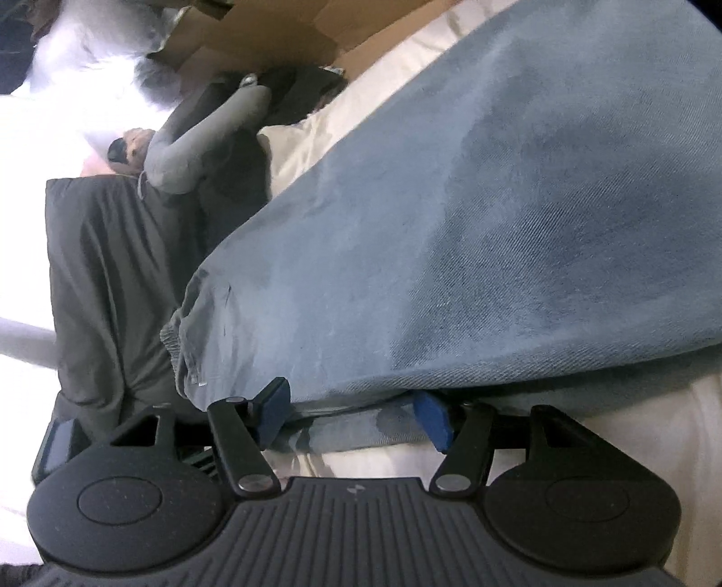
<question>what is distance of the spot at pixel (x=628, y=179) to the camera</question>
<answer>approx. 0.098 m</answer>
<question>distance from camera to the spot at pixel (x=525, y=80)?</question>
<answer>approx. 0.142 m</answer>
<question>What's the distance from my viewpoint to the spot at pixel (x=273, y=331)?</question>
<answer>approx. 0.347 m</answer>
